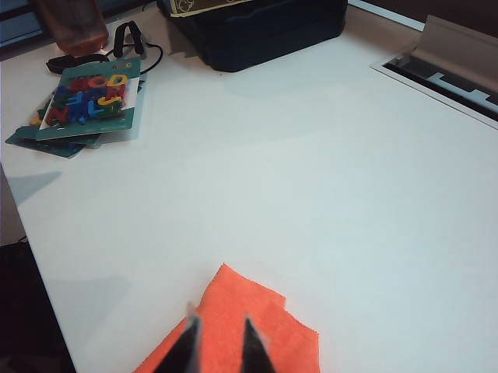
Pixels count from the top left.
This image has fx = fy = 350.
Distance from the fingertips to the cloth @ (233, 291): 0.224 m.
